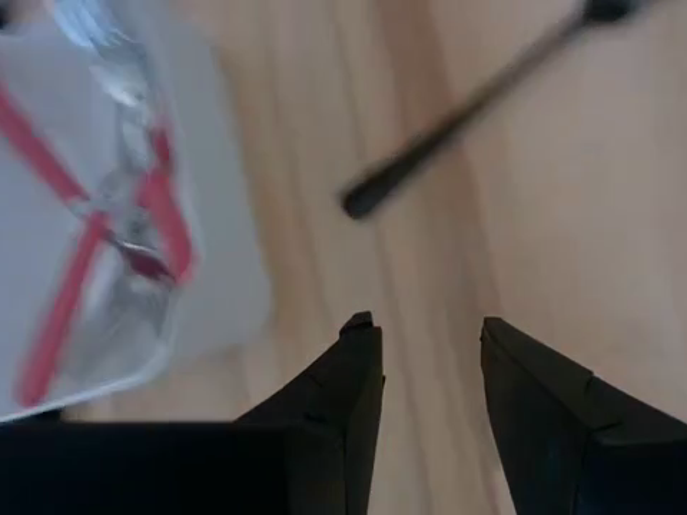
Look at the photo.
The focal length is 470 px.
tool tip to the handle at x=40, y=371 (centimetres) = 19.9
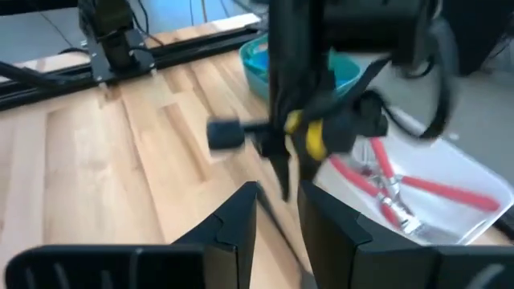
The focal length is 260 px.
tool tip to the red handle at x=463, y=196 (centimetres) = 30.3
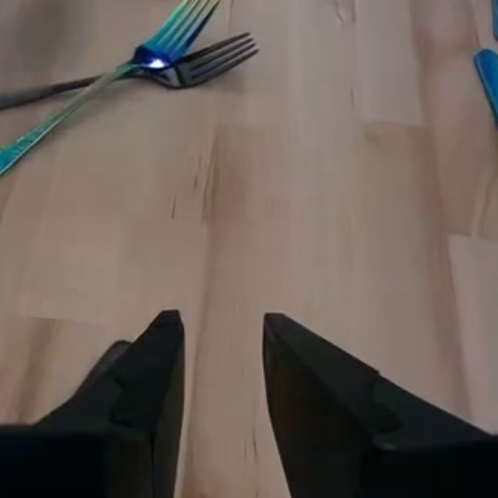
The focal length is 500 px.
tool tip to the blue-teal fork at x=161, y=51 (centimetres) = 25.7
